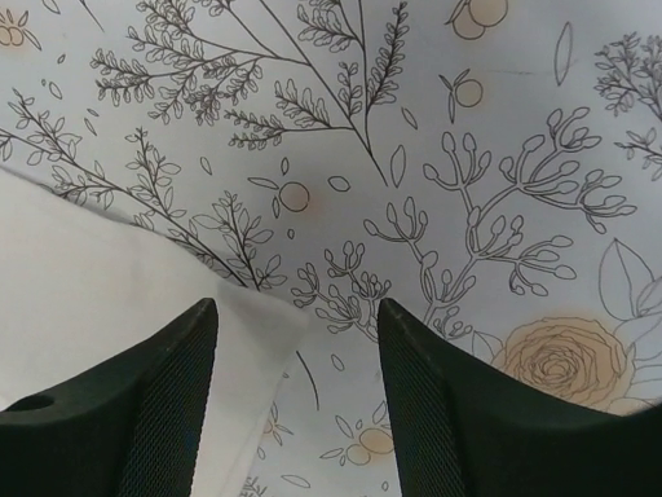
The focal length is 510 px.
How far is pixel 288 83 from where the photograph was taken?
0.444 ft

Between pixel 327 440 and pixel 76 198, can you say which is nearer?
pixel 76 198

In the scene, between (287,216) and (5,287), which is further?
(5,287)

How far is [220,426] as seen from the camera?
0.190 metres

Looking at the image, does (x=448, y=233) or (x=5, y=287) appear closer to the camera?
(x=448, y=233)

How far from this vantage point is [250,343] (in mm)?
172

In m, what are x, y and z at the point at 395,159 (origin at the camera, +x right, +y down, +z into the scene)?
(0.017, -0.024, 0.140)

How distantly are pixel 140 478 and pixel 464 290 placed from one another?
0.106 m

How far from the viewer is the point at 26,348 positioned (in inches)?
7.40

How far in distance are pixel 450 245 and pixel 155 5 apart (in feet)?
0.342

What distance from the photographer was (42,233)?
166 mm

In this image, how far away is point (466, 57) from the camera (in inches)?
5.01

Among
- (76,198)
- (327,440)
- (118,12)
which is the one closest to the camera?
(118,12)

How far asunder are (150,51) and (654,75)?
0.128 m

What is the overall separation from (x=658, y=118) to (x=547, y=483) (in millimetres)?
110

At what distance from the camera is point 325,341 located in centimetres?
16.8

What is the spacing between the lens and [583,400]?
16.3 centimetres

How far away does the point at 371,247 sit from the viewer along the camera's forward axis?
152 mm

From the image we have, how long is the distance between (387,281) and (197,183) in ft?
0.212

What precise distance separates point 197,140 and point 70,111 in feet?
0.133

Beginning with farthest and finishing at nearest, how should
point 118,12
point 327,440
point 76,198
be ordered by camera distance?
point 327,440, point 76,198, point 118,12

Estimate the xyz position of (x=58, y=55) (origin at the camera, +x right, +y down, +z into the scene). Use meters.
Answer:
(-0.078, -0.056, 0.140)

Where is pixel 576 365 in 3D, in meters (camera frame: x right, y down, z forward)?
(0.074, 0.036, 0.159)
